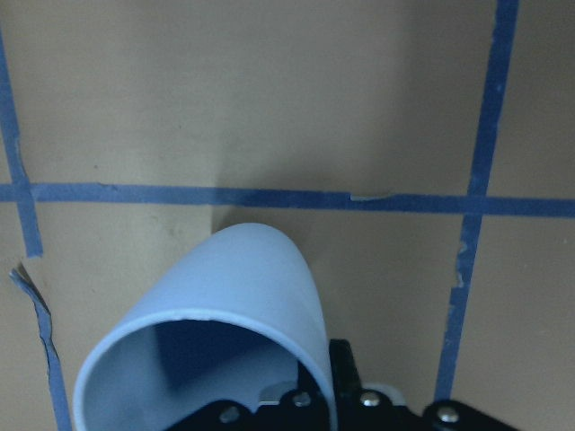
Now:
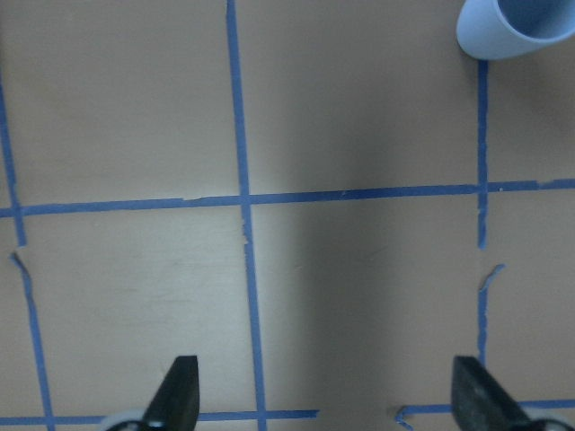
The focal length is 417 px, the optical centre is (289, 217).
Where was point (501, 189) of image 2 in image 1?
out of view
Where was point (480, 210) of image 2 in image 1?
out of view
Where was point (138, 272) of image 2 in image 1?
hidden
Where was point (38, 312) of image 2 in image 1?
out of view
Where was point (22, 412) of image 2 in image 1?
out of view
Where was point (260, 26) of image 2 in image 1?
out of view
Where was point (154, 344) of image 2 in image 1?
out of view
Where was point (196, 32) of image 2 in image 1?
out of view
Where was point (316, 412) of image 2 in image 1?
out of view
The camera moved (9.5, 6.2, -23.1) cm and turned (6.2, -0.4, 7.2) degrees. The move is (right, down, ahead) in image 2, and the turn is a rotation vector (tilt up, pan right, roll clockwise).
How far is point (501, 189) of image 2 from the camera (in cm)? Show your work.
In image 1: out of view, so can't triangulate
Depth ≈ 44.9 cm
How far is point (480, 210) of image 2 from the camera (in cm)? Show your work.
In image 1: out of view, so can't triangulate
Depth ≈ 45.4 cm
